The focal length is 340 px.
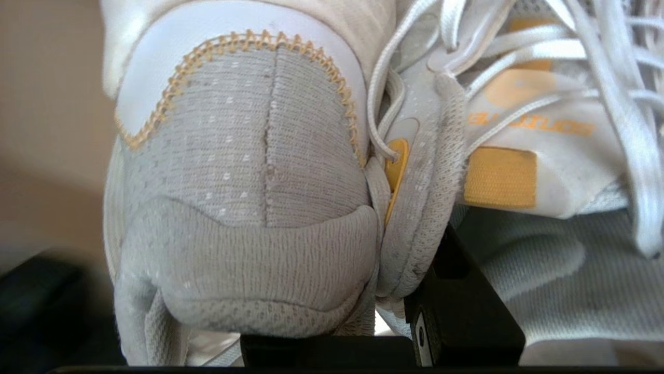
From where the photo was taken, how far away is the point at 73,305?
0.47 meters

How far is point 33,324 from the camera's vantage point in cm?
43.6

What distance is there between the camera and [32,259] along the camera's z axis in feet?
1.55

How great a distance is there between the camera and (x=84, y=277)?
50.1cm

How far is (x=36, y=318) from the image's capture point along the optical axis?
440 millimetres
